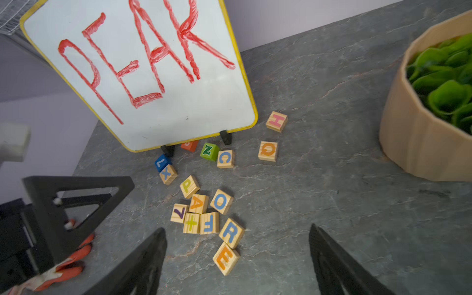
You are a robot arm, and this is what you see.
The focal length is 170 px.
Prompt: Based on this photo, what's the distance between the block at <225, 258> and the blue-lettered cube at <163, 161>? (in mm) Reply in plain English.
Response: Just about 234 mm.

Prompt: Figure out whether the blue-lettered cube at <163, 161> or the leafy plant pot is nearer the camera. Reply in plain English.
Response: The nearer one is the leafy plant pot.

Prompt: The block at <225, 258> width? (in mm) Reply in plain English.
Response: Approximately 32 mm.

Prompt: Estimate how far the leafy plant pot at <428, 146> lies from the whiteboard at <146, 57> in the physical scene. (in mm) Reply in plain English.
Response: Estimated: 370 mm.

